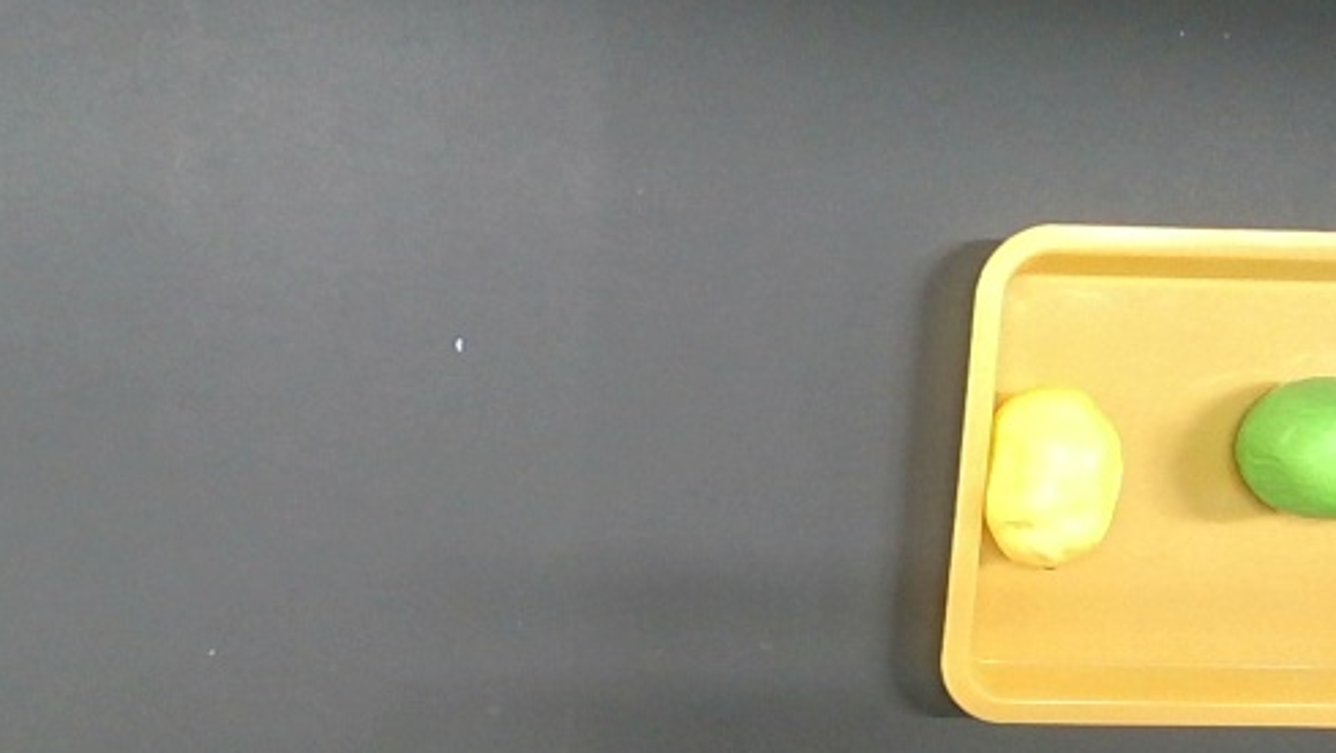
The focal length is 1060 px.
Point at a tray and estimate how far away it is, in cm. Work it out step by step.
Location: (1217, 609)
Opposite edges: (1163, 724), (1171, 230)
Span in pixels = √((1171 - 1163)² + (724 - 230)²) = 494 px
Actual span ≈ 26.0 cm
Depth = focal length × actual span / span in pixels = 1060 × 26.0 / 494 = 55.8 cm
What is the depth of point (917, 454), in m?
0.57
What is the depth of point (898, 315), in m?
0.56
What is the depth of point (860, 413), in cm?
56.7
